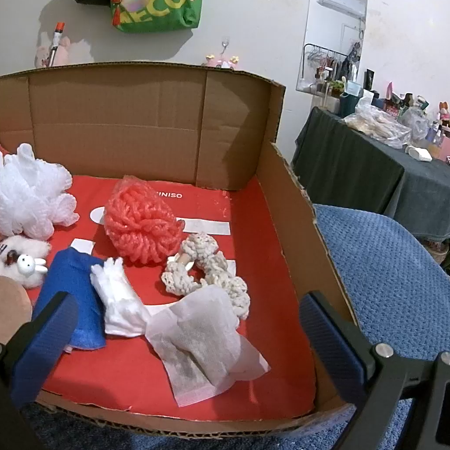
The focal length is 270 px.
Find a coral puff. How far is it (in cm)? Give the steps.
Position in the image: (142, 221)
Edge pixels: (111, 192), (167, 256)
Span in pixels = √((167 − 111)² + (256 − 192)²) = 85 px
True span ≈ 6.4 cm
Distance from the camera = focal length × true span ÷ span in pixels = 270 × 6.4 ÷ 85 = 20.3 cm
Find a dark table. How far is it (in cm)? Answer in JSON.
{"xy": [405, 180], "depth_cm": 49.0}
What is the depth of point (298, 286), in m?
0.152
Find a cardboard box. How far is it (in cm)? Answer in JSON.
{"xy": [301, 219], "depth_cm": 16.2}
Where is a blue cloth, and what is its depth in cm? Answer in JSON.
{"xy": [74, 284], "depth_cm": 16.0}
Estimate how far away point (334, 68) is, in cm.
93.5
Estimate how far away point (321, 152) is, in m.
0.945
